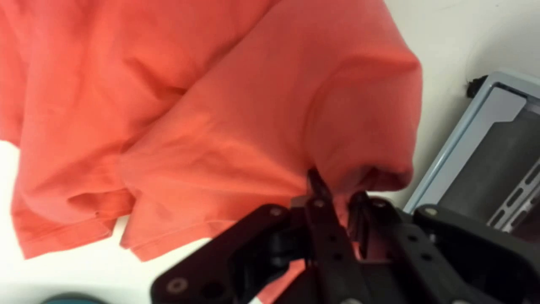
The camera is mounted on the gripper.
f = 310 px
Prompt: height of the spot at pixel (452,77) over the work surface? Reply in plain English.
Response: It's 0 inches up.

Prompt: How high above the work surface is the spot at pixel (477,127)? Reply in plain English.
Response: Its height is 2 inches.

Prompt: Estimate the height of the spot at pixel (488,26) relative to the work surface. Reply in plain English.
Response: Its height is 0 inches.

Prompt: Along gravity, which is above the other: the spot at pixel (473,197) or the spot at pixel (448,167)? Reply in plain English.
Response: The spot at pixel (473,197) is higher.

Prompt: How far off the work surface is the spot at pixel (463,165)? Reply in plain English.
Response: Its height is 2 inches.

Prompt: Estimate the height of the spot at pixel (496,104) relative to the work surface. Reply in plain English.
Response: It's 2 inches up.

